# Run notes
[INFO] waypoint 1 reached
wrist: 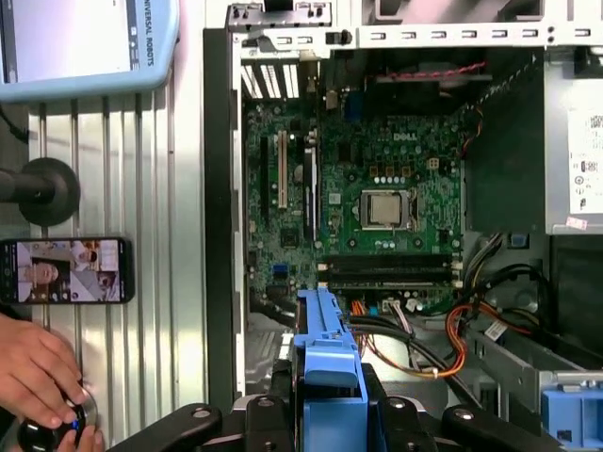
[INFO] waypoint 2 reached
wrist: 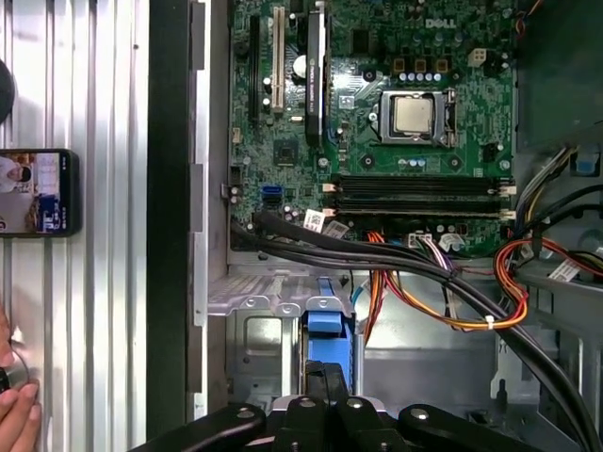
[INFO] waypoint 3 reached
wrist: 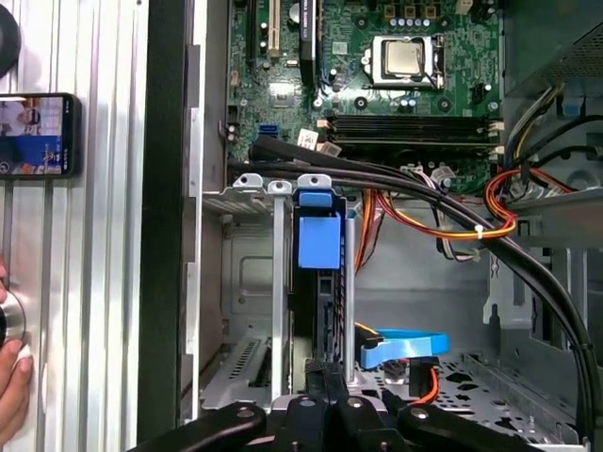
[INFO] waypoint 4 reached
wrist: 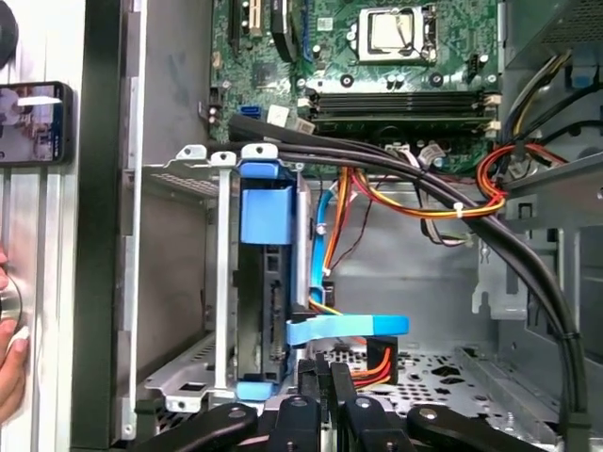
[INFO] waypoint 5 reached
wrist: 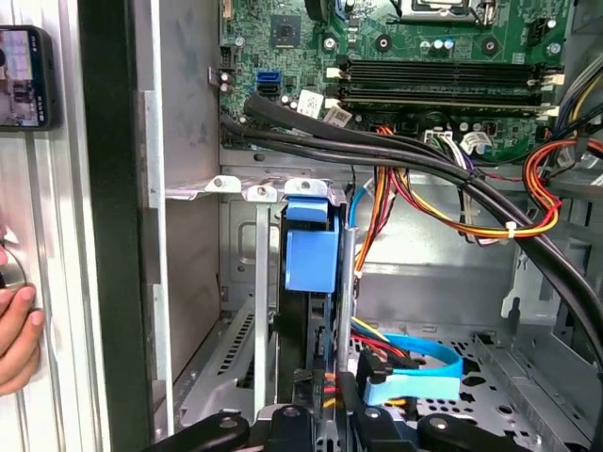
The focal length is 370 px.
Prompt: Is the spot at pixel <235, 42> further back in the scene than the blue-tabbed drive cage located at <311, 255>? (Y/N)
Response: Y

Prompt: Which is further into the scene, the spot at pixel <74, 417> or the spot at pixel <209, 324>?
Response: the spot at pixel <74, 417>

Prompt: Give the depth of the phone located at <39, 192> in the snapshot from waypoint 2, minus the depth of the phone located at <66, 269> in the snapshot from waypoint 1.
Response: -10.9 cm

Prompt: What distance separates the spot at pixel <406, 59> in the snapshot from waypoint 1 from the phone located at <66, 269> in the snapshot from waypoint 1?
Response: ~43.2 cm

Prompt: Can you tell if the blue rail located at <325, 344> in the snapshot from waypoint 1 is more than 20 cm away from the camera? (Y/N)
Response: N

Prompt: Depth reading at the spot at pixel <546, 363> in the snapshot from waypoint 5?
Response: ~26.1 cm

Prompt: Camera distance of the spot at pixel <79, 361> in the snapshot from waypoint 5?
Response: ~35.8 cm

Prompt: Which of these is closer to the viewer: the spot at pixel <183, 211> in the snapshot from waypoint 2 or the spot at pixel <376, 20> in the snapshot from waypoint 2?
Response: the spot at pixel <183, 211> in the snapshot from waypoint 2

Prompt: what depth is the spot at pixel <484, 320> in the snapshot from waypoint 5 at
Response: ~31.7 cm

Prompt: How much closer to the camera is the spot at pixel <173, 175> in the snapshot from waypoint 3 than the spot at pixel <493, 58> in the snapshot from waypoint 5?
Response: 8.6 cm

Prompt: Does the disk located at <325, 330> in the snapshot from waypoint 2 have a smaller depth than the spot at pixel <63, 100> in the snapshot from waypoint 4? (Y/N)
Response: Y

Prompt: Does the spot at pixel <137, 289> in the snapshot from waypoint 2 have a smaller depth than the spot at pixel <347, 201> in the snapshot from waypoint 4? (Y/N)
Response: N

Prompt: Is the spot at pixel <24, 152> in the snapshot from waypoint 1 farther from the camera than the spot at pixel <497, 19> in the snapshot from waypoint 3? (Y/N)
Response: Y

